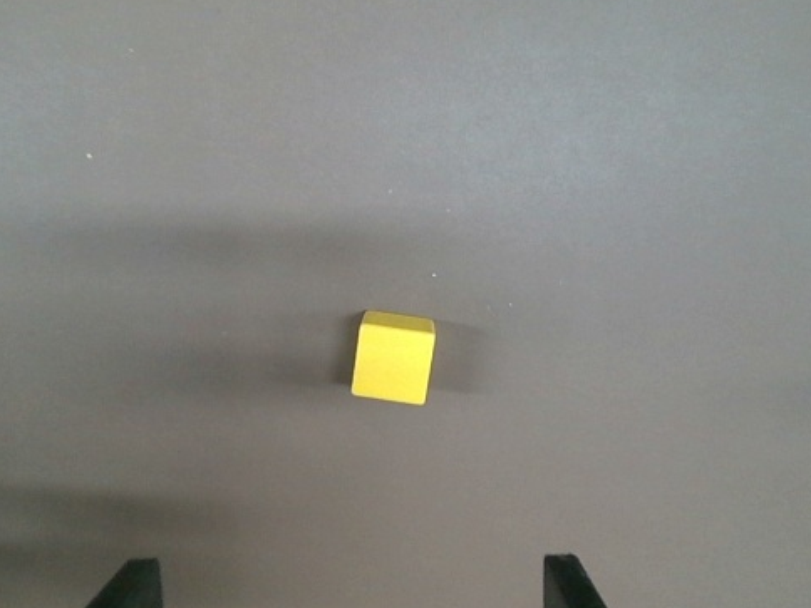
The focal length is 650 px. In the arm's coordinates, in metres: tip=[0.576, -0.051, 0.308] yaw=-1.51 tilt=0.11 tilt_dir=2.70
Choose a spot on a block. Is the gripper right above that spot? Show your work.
Block: at (392, 357)
Going straight down, the gripper lands at: (396, 338)
Gap right in the picture ~ -0.003 m
Gap up in the picture ~ -0.013 m
Picture right, in the arm's axes = (cos(yaw), sin(yaw)) = (cos(-1.51), sin(-1.51)) = (0.061, -0.998)
Picture up, in the arm's axes = (-sin(yaw), cos(yaw)) = (0.998, 0.061)
Move = gap right * picture right + gap up * picture up = -0.003 * (0.061, -0.998) + (-0.013) * (0.998, 0.061) = (-0.013, 0.002) m
Goal = tip + move = (0.576, -0.051) + (-0.013, 0.002) = (0.563, -0.049) m
Distance to move = sqrt((-0.013)**2 + 0.002**2) = 0.013 m
Lined up (within 0.02 m)? 0.013 < 0.02, so yes
